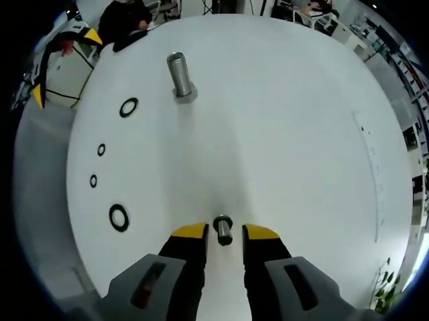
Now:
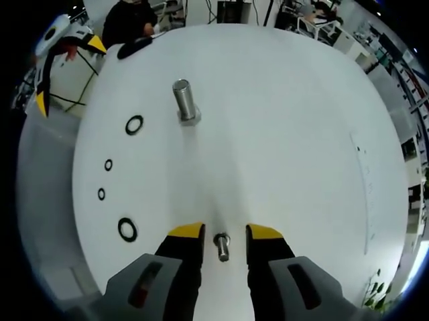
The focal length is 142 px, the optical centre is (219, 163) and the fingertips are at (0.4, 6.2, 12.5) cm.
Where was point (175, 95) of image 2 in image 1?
[170, 67]
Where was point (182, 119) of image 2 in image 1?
[178, 95]
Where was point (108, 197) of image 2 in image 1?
[100, 183]
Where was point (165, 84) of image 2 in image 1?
[161, 68]
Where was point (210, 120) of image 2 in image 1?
[206, 96]
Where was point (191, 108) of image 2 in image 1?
[186, 83]
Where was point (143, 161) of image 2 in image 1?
[136, 141]
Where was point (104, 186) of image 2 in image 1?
[97, 172]
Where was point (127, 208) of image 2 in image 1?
[119, 194]
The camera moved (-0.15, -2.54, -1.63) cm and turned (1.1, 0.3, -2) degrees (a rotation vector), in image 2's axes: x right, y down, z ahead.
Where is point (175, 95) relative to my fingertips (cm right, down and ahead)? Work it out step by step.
Match in image 1: (170, 67)
Lens distortion: too large to triangulate
Depth ≈ 13.6 cm
Right of the camera ≈ -4.8 cm
Down from the camera ≈ -7.4 cm
Offset = (right, down, depth) − fingertips = (-4.8, -7.4, 13.6) − (0.4, 6.2, 12.5) = (-5.2, -13.6, 1.1) cm
Between the fingers? no
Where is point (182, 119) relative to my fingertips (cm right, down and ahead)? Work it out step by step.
Match in image 1: (178, 95)
Lens distortion: too large to triangulate
Depth ≈ 17.9 cm
Right of the camera ≈ -5.0 cm
Down from the camera ≈ -5.9 cm
Offset = (right, down, depth) − fingertips = (-5.0, -5.9, 17.9) − (0.4, 6.2, 12.5) = (-5.4, -12.1, 5.4) cm
Between the fingers? no
